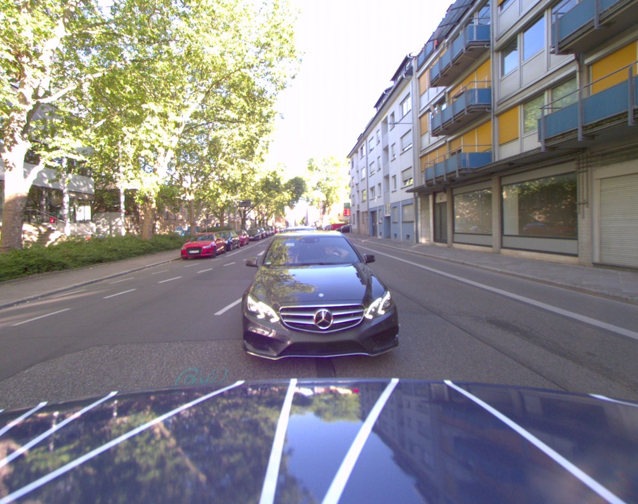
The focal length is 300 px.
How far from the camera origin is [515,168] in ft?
38.9

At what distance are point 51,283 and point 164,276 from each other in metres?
3.39

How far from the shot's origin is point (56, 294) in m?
7.99

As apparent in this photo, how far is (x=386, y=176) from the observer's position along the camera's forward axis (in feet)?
97.1

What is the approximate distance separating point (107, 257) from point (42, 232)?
9.18 meters

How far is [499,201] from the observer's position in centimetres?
1341

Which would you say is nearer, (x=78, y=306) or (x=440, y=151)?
(x=78, y=306)

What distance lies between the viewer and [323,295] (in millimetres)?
3645

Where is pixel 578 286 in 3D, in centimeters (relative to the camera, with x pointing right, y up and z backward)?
(626, -80, -794)

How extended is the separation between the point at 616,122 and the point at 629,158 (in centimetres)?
176

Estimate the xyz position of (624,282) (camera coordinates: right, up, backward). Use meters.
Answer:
(7.56, -0.71, -8.25)

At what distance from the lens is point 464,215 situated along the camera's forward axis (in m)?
17.4

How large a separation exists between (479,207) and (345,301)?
55.1ft

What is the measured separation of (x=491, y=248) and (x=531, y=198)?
589cm

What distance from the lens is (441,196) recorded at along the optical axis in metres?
18.7

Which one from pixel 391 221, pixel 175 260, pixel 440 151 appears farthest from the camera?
pixel 391 221

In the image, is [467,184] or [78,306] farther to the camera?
[467,184]

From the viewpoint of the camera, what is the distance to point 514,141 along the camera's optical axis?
40.4 ft

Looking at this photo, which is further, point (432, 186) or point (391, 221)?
point (391, 221)

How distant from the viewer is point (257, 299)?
139 inches

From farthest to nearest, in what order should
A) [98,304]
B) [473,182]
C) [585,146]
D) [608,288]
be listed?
[473,182] → [585,146] → [608,288] → [98,304]

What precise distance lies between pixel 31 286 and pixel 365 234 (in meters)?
34.4

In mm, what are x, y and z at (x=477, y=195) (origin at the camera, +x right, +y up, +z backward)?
(8482, 3110, -16864)
